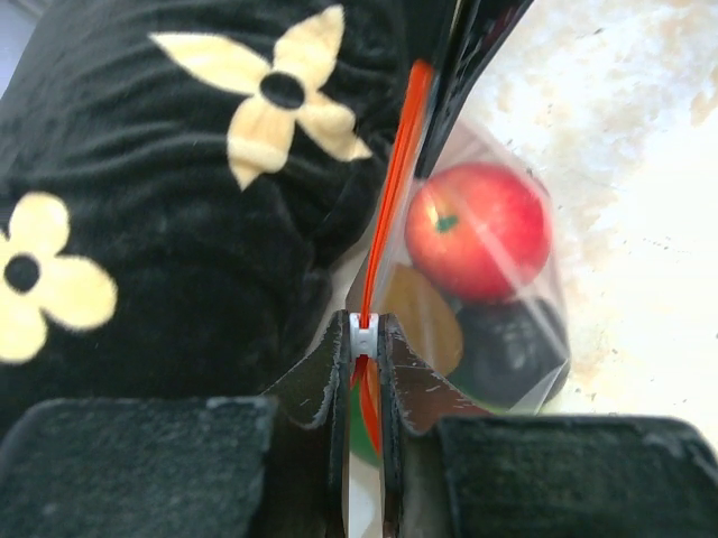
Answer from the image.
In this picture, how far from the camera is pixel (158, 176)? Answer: 27.1 cm
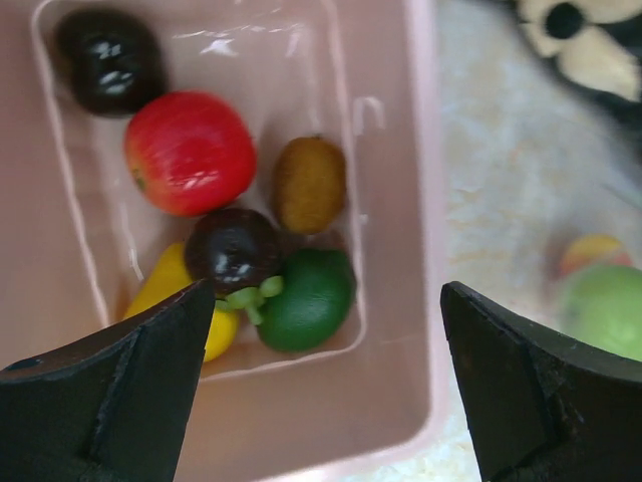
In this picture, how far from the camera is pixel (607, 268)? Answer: 29.5 cm
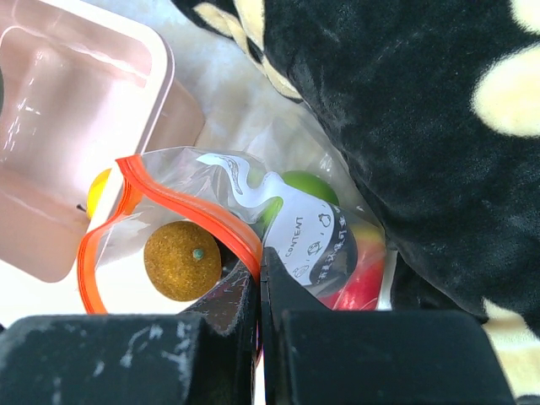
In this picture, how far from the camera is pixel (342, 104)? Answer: 22.9 cm
